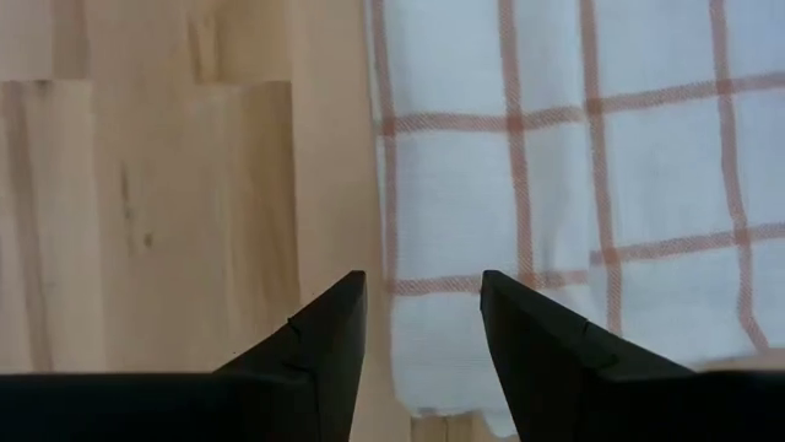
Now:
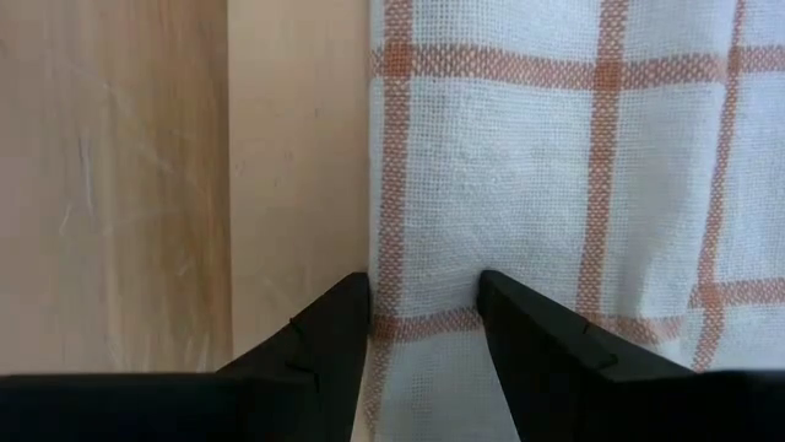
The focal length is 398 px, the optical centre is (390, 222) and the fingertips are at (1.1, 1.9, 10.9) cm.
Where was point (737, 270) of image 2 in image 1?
[628, 238]
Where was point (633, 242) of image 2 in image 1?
[547, 224]
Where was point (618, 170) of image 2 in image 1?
[531, 178]
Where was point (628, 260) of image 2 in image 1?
[547, 237]
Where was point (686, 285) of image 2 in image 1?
[583, 249]
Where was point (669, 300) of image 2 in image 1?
[572, 260]
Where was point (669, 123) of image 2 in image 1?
[554, 148]
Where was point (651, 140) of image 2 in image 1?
[547, 159]
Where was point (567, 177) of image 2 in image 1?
[499, 185]
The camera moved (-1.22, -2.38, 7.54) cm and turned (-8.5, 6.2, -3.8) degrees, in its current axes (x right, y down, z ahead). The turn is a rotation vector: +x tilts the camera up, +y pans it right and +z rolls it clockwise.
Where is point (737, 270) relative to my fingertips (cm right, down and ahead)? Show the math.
Match in image 1: (628, 238)
Lens distortion: small
With the camera's turn undone = (628, 238) rotated by (8.5, -6.2, 3.8) degrees = (574, 193)
Disparity in x = 574 − 737 = -163 px
Pixels from centre = 574 − 390 = 184 px
Depth = (focal length × move right − pixels from centre × move ahead) ÷ disparity = (398 × (-1.22) − 184 × 7.54) ÷ (-163) = (-485.56 − 1387.36) ÷ (-163) = -1872.92 ÷ (-163) = 11.5 cm
Right of the camera ≈ 10.2 cm
Down from the camera ≈ 1.4 cm
From the fingertips = (right, down, depth) − fingertips = (10.2, 1.4, 11.5) − (1.1, 1.9, 10.9) = (9.1, -0.5, 0.6) cm
Is that point where the fingertips would close? no
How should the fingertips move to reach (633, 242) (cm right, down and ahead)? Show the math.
Match in image 1: (547, 224)
Lens distortion: small
With the camera's turn undone = (547, 224) rotated by (8.5, -6.2, 3.8) degrees = (502, 174)
Disparity in x = 502 − 633 = -131 px
Pixels from centre = 502 − 390 = 112 px
Depth = (focal length × move right − pixels from centre × move ahead) ÷ disparity = (398 × (-1.22) − 112 × 7.54) ÷ (-131) = (-485.56 − 844.48) ÷ (-131) = -1330.04 ÷ (-131) = 10.2 cm
Right of the camera = (x − centre x) × depth ÷ focal length = (633 − 390) × 10.2 ÷ 398 = 6.2 cm
Down from the camera = (y − centre y) × depth ÷ focal length = (242 − 222) × 10.2 ÷ 398 = 0.5 cm
From the fingertips = (right, down, depth) − fingertips = (6.2, 0.5, 10.2) − (1.1, 1.9, 10.9) = (5.1, -1.4, -0.7) cm
Is that point where the fingertips would close? no
